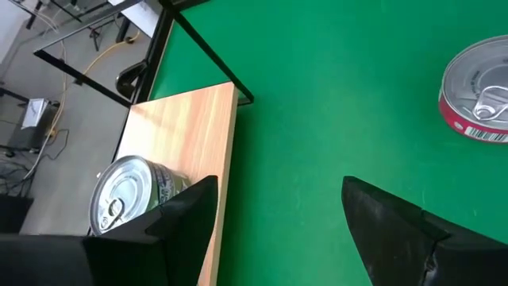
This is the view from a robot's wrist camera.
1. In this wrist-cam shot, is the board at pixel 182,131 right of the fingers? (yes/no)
no
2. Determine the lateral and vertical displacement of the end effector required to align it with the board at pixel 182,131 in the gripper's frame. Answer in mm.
106 mm to the left / 42 mm down
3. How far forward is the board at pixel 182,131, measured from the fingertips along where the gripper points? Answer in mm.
221 mm
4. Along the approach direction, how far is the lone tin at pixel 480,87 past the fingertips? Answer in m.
0.113 m
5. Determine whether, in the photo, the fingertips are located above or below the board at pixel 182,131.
below
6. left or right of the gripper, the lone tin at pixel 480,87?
right
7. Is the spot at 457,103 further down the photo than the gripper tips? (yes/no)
no
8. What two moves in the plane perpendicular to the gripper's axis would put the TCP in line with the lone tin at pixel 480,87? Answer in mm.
171 mm to the right / 29 mm up
